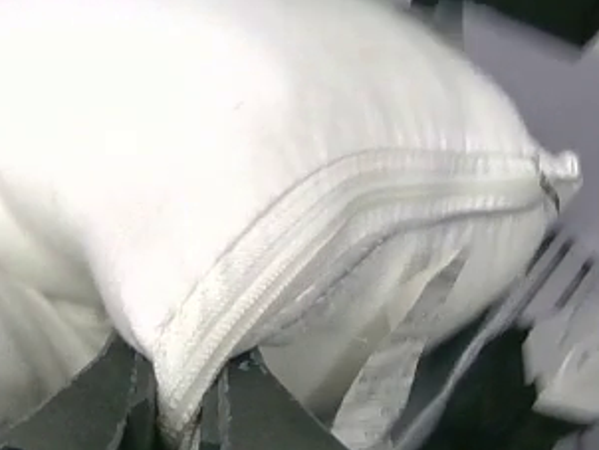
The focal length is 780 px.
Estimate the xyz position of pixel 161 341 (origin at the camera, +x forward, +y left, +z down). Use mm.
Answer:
(105, 19, 16)

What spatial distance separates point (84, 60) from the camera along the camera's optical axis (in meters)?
0.141

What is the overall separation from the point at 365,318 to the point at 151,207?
4.6cm

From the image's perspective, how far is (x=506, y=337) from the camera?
0.598 metres

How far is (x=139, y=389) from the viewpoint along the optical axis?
9.6cm

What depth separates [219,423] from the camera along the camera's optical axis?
0.284 feet

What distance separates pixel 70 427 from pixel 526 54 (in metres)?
0.776

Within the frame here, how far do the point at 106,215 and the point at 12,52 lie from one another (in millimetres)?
43

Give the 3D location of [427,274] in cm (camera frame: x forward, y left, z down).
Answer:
(14.8, -2.4, 0.9)

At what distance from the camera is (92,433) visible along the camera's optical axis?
81mm

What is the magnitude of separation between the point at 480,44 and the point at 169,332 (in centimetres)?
76.6

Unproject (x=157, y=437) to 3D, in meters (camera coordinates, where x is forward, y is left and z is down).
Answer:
(0.085, 0.016, 0.024)

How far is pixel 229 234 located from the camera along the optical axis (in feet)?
0.377

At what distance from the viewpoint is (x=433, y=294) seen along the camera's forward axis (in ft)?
0.492

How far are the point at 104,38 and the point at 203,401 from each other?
7.9cm

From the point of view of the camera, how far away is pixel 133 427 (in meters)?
0.084

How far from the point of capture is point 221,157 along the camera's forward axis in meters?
0.125
